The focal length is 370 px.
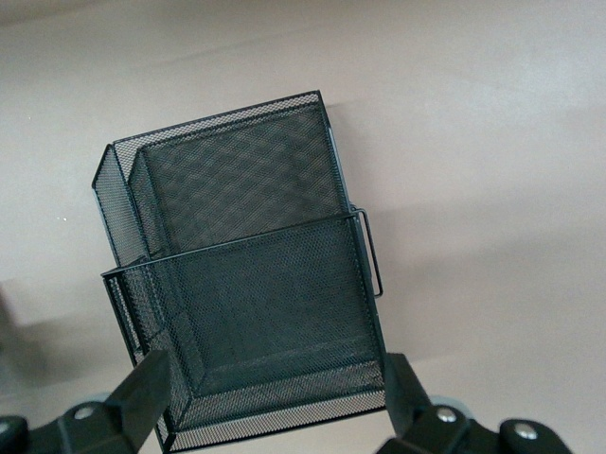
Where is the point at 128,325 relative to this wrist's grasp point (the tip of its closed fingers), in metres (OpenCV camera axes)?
(-0.167, 0.038, 0.202)

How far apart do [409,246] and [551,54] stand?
29.9cm

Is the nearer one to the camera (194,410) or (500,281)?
(194,410)

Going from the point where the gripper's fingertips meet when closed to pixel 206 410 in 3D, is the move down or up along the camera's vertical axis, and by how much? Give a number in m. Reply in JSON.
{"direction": "down", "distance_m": 0.148}

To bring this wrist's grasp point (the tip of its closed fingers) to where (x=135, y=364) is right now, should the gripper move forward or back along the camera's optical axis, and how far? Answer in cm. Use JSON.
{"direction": "forward", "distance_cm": 19.4}

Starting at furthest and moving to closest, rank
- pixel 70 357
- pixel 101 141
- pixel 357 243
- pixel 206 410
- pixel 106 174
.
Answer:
pixel 70 357 > pixel 101 141 > pixel 206 410 > pixel 106 174 > pixel 357 243

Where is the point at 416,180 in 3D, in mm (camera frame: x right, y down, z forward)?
(145, -63, 480)

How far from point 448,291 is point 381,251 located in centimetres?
10.9

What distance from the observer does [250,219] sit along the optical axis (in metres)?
0.489

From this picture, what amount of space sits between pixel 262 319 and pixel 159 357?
37.1 centimetres

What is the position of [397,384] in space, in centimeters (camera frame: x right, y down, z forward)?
(3.2, 5.5, 12.9)

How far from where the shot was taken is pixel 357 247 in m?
0.359

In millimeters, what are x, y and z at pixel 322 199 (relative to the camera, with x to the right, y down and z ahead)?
(22, -39, 485)

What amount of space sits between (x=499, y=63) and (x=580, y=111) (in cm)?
12.2

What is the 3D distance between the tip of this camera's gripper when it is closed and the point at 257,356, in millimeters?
370

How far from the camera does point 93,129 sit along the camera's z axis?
1.571ft

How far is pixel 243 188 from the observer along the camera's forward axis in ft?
1.587

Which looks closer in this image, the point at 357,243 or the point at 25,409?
the point at 357,243

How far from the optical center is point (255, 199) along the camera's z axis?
0.486 metres

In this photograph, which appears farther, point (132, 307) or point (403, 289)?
point (403, 289)

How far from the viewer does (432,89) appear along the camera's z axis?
1.524ft

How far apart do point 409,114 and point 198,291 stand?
1.198 ft

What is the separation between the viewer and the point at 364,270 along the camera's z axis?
0.362m

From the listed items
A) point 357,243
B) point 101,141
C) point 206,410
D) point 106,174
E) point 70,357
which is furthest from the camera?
point 70,357

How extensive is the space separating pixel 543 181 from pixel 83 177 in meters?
0.611

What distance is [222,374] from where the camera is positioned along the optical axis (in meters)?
0.506

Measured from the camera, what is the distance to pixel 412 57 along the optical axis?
460 millimetres
